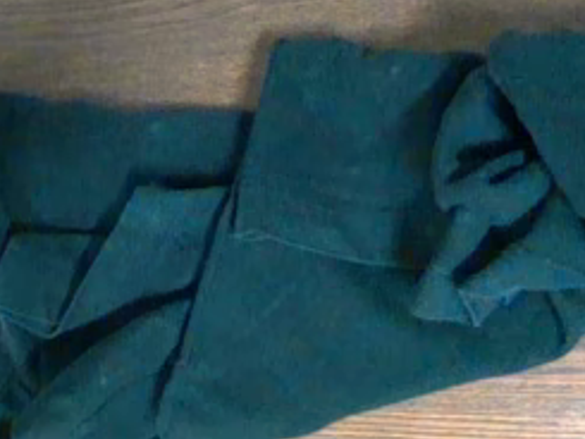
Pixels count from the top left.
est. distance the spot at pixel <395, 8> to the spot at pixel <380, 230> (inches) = 3.9
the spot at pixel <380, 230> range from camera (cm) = 32.7
